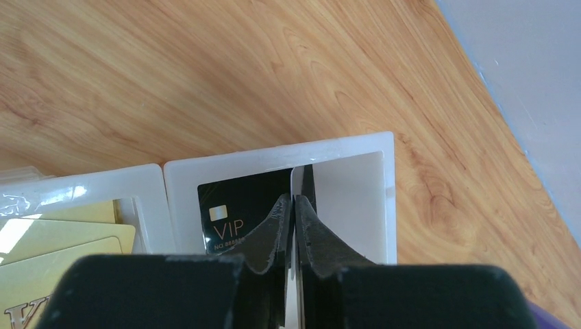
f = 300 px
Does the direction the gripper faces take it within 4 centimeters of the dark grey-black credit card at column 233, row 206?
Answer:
nope
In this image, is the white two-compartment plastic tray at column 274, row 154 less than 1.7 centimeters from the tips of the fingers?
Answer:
nope
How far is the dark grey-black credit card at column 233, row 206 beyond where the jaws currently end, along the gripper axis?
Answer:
Looks like 2.2 centimeters.
